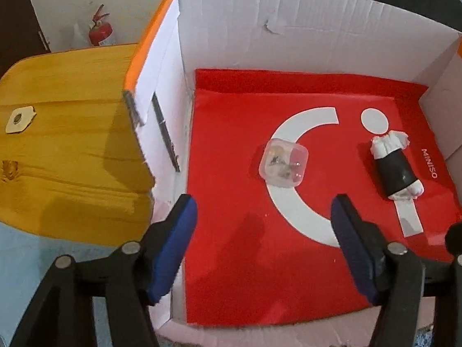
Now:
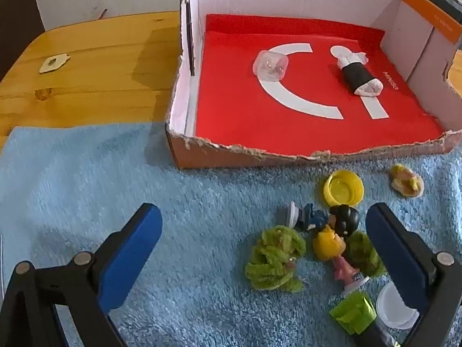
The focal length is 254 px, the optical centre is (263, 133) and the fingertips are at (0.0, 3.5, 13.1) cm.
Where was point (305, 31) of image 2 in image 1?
[329, 89]
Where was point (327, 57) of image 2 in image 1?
[357, 130]
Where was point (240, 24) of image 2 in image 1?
[241, 82]
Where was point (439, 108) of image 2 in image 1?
out of view
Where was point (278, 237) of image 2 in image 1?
out of view
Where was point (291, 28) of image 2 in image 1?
[311, 86]
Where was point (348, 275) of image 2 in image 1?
out of view
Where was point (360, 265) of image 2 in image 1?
out of view
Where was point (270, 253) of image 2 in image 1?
out of view
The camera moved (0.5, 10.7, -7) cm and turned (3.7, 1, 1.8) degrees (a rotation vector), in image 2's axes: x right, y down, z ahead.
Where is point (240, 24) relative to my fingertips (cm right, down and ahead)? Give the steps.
Match in image 1: (241, 82)
Lens distortion: too large to triangulate
Depth ~ 30.2 cm
Right of the camera ~ -3.0 cm
Down from the camera ~ -13.9 cm
From the fingertips = (right, down, depth) - fingertips = (-3.0, -13.9, 30.2) - (0.0, 3.5, 13.1) = (-3.0, -17.4, 17.1) cm
Between the fingers? no
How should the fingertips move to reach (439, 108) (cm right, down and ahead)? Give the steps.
Match in image 1: out of view, so can't triangulate
Depth ~ 24.0 cm
Right of the camera ~ 20.3 cm
Down from the camera ~ -2.9 cm
From the fingertips = (right, down, depth) - fingertips = (20.3, -2.9, 24.0) - (0.0, 3.5, 13.1) = (20.3, -6.4, 10.9) cm
Between the fingers? no
